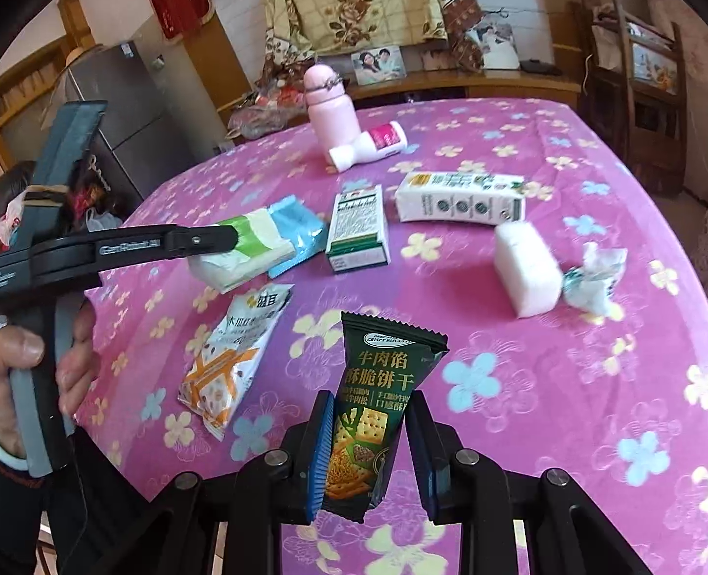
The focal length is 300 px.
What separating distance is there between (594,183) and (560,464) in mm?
324

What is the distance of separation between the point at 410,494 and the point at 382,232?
193 mm

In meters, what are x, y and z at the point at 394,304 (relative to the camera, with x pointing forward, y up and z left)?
(0.226, -0.013, -0.030)

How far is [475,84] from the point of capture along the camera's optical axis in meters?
1.036

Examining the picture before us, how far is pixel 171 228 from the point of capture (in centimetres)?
13.7

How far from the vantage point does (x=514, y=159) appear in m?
0.335

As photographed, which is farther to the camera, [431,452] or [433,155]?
[433,155]

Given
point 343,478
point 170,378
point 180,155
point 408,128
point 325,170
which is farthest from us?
point 180,155

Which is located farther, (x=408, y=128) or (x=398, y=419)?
(x=408, y=128)

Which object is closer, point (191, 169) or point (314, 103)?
point (314, 103)

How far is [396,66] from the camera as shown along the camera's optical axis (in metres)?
1.221

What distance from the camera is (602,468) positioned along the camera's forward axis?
100mm

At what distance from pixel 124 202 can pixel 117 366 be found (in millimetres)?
1546

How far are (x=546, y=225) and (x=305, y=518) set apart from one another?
0.287m

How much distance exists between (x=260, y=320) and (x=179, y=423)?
0.119 m

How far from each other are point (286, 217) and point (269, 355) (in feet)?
0.555

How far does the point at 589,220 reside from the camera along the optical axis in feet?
0.742

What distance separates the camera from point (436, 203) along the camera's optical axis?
0.258m

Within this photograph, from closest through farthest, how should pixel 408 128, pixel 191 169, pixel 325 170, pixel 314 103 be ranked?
pixel 314 103
pixel 325 170
pixel 408 128
pixel 191 169

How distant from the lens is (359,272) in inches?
10.31

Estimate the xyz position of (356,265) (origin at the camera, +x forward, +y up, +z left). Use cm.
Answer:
(25.8, 1.9, -0.2)

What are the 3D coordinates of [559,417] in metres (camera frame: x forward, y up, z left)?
(0.131, -0.071, -0.118)

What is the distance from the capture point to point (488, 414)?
0.487 feet
